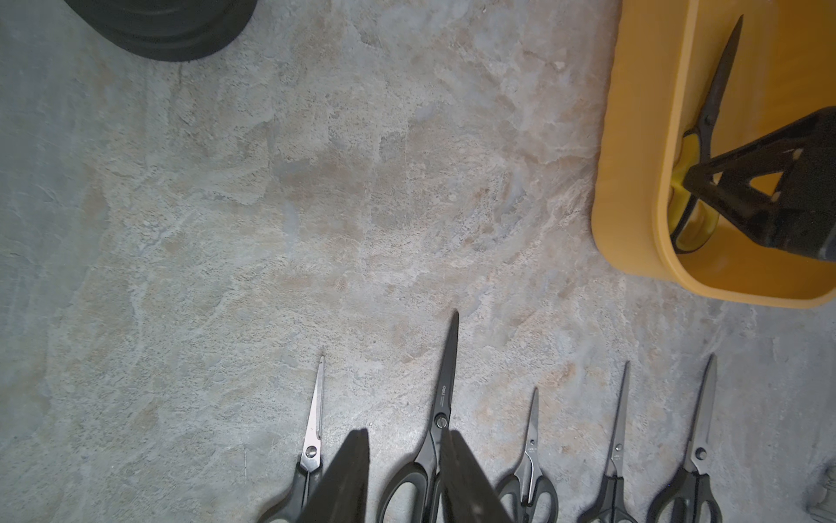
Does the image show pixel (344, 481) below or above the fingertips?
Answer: Below.
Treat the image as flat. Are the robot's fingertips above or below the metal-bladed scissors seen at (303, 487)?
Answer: Above.
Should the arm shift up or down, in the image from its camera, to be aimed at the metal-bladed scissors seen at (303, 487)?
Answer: Down.
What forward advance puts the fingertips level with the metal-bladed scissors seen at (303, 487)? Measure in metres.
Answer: 0.051 meters.
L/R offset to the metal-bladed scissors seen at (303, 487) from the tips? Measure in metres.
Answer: Left by 0.073 meters.
